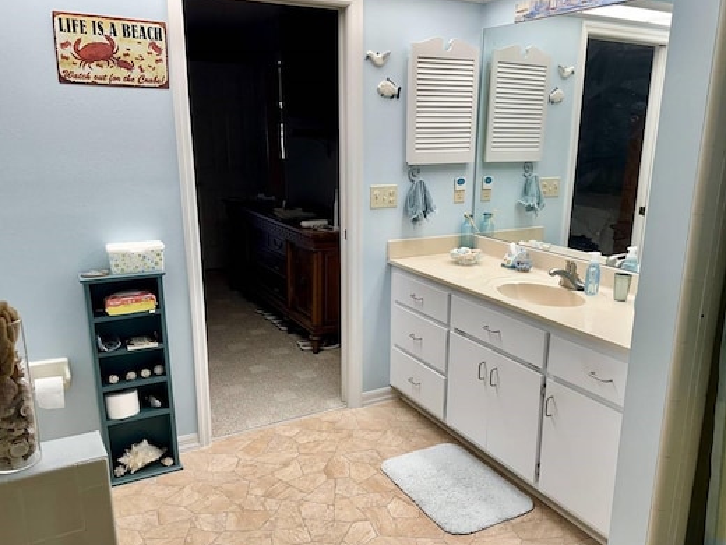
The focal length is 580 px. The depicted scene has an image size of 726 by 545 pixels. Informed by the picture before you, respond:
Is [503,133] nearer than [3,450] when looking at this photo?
No

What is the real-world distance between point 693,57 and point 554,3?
1771mm

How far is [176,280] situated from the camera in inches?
108

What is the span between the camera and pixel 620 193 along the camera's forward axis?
2.63 m

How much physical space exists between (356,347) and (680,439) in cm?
213

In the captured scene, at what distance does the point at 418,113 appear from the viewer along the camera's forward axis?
10.2 ft

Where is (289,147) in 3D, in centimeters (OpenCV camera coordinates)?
(-66, -113, 540)

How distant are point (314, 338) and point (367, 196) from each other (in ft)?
4.47

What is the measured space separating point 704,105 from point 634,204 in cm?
145

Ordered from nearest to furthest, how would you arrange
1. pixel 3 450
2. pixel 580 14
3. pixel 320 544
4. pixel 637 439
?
pixel 3 450, pixel 637 439, pixel 320 544, pixel 580 14

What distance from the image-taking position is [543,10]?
2859mm

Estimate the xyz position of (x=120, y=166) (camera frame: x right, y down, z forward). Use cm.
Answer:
(-103, -45, 256)

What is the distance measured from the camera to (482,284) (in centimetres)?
269

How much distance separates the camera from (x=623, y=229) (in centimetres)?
262

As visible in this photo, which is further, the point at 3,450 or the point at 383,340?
the point at 383,340

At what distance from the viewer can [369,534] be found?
7.48 ft

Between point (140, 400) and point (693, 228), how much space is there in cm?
244

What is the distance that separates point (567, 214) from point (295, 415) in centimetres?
182

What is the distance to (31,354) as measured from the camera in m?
2.56

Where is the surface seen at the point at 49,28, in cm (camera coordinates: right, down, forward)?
(-120, -93, 235)

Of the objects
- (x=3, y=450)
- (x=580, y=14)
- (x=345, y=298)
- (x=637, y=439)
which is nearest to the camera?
(x=3, y=450)

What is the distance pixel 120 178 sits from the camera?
256 centimetres

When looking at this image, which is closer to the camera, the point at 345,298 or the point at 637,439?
the point at 637,439
